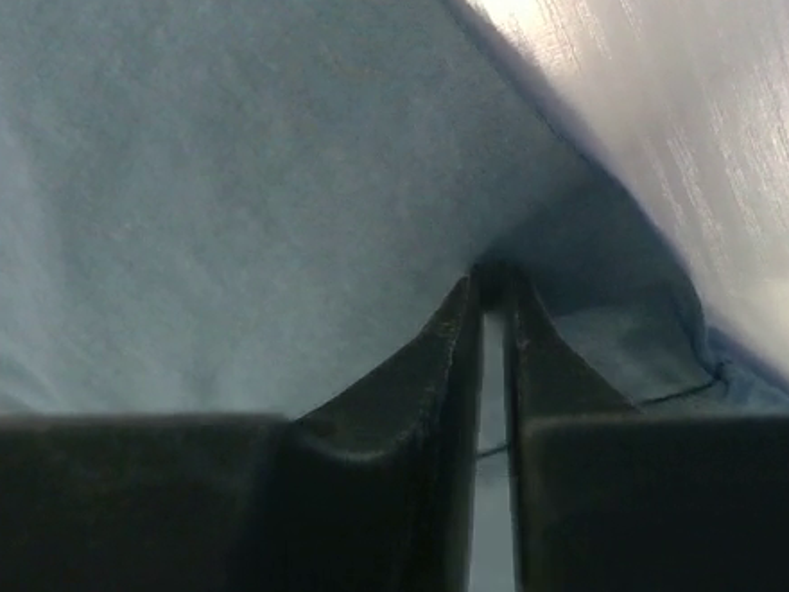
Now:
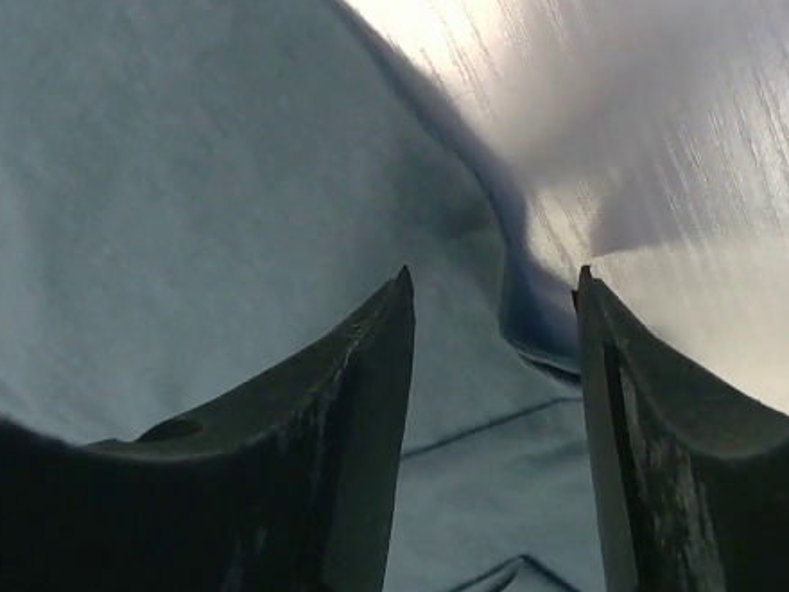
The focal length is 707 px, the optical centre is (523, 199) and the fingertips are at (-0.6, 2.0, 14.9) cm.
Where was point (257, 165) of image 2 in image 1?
[293, 123]
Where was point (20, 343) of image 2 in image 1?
[41, 327]
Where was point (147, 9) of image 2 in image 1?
out of view
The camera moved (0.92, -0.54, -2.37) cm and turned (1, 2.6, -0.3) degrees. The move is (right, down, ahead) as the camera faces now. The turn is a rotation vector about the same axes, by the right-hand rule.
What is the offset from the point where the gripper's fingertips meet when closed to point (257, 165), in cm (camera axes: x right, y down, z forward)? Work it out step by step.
In image 1: (293, 123)
Lens distortion: small
Corrected for the turn = (293, 123) rotated by (-1, -2.6, 0.3) degrees = (258, 133)
Parallax in y = 133 - 165 = -32 px
Pixels from centre = 133 - 199 = -66 px
Depth = (focal length × move down - pixels from centre × move ahead) / parallax = (707 × (-0.54) - (-66) × (-2.37)) / (-32) = (-381.78 - 156.42) / (-32) = -538.2 / (-32) = 16.8 cm
Right of the camera = (x - centre x) × depth / focal length = (257 - 523) × 16.8 / 707 = -6.3 cm
Down from the camera = (y - centre y) × depth / focal length = (165 - 199) × 16.8 / 707 = -0.8 cm
From the fingertips = (right, down, depth) - fingertips = (-6.3, -0.8, 16.8) - (-0.6, 2.0, 14.9) = (-5.7, -2.8, 1.9) cm
Would closing now pinch that exact spot? no
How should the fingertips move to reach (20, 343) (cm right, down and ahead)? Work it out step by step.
In image 1: (41, 327)
Lens distortion: small
Corrected for the turn = (41, 327) rotated by (-1, -2.6, 0.3) degrees = (-10, 342)
Parallax in x = -10 - 20 = -30 px
Pixels from centre = -10 - 523 = -533 px
Depth = (focal length × move right - pixels from centre × move ahead) / parallax = (707 × 0.92 - (-533) × (-2.37)) / (-30) = (650.44 - 1263.21) / (-30) = -612.77 / (-30) = 20.4 cm
Right of the camera ≈ -14.8 cm
Down from the camera ≈ 4.2 cm
From the fingertips = (right, down, depth) - fingertips = (-14.8, 4.2, 20.4) - (-0.6, 2.0, 14.9) = (-14.2, 2.2, 5.5) cm
Would closing now pinch that exact spot? no
